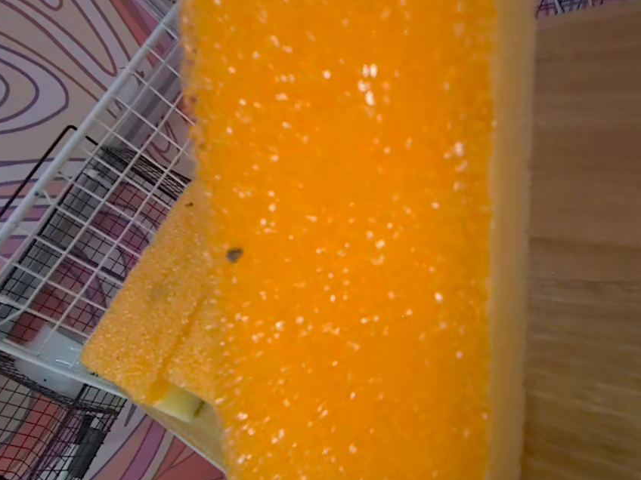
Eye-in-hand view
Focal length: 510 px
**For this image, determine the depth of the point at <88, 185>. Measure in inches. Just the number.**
26.9

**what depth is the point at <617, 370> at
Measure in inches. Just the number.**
4.0

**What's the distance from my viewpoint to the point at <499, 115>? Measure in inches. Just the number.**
2.8

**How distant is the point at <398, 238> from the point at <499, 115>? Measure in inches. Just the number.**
0.9

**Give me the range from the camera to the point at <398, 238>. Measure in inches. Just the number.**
3.2

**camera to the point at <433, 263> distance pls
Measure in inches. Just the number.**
3.1

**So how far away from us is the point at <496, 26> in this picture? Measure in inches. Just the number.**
2.7

